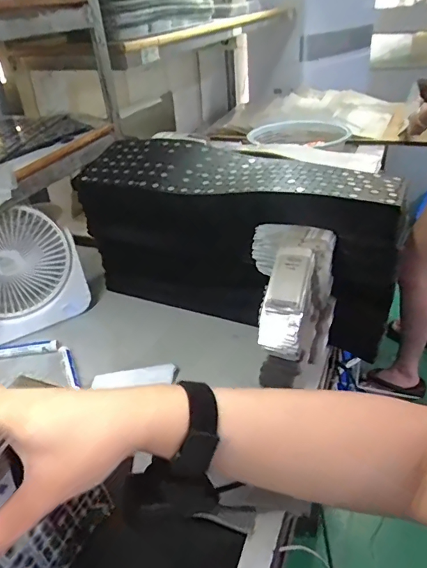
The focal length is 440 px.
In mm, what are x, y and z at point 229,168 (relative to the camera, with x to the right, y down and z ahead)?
(22, -158, 609)

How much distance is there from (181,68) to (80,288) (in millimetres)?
1008

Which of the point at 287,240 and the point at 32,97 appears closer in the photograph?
the point at 287,240

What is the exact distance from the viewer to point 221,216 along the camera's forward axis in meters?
0.565

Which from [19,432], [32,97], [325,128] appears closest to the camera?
[19,432]

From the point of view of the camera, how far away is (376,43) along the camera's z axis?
205.0 centimetres

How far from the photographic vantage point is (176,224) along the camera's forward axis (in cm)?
62.8

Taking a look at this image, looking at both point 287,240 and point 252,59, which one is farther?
point 252,59

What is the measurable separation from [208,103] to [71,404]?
1.699 metres

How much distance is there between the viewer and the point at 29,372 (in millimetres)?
634

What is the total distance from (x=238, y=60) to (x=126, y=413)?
1956 millimetres

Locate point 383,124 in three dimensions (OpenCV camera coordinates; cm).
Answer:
(66.6, -62.6, 174.1)

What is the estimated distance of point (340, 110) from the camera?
5.817 feet

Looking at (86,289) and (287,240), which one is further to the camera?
(86,289)

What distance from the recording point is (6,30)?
51.0 cm

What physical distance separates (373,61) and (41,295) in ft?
7.749

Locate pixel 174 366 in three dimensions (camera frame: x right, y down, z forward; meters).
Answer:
(-0.051, 0.109, 0.586)

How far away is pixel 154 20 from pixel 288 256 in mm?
597

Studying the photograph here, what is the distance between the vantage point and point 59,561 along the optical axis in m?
0.371

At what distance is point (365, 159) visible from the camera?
96.2cm

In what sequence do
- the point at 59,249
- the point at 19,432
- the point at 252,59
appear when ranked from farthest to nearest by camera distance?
the point at 252,59, the point at 59,249, the point at 19,432

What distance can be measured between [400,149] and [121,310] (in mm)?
1360

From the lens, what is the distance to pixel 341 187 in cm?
50.4
